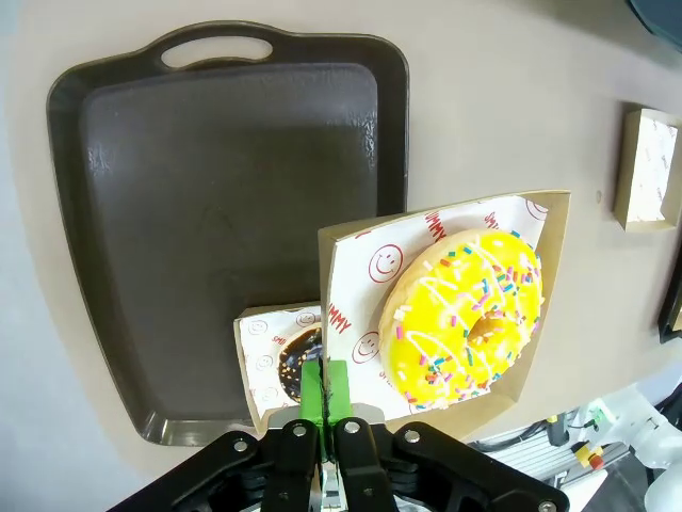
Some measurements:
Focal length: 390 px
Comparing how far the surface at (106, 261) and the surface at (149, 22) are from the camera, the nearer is the surface at (149, 22).
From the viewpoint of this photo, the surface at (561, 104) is 322 millimeters away.
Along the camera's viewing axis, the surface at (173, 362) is 362 millimeters out.
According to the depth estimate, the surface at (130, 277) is 319 millimeters from the camera.
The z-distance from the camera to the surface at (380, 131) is 303 millimeters.
